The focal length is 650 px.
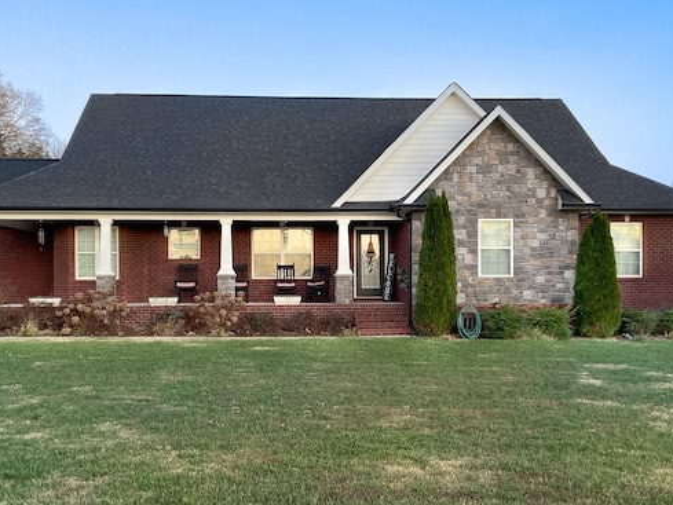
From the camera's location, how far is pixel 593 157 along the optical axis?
64.8ft

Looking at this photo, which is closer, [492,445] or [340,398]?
[492,445]

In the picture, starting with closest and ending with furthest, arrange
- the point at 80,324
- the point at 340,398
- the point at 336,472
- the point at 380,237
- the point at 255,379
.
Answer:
the point at 336,472, the point at 340,398, the point at 255,379, the point at 80,324, the point at 380,237

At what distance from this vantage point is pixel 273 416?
6482 mm

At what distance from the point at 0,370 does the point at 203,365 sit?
9.55ft

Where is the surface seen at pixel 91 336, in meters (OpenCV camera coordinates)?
(-5.59, 1.92, 14.80)

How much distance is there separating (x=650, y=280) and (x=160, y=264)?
13.8 metres

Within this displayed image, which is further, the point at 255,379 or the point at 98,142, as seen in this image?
the point at 98,142

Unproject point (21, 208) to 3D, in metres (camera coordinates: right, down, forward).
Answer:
(-7.91, -1.11, 16.25)

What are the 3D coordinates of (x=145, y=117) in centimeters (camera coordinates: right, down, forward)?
(-620, -437, 2102)

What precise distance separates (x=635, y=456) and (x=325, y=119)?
17.4m

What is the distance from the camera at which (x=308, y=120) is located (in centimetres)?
2117

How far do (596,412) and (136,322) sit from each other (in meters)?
11.6

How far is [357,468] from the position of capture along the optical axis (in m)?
4.76

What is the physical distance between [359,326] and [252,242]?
4766 millimetres

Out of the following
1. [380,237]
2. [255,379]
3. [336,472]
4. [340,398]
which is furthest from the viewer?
[380,237]

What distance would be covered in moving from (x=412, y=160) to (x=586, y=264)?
17.5 ft

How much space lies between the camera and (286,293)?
61.4 feet

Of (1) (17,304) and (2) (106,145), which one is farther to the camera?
(2) (106,145)

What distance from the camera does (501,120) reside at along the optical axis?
16.1m

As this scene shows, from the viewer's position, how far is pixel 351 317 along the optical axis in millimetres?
16040

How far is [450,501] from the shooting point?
4098 mm

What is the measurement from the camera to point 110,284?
1663 cm
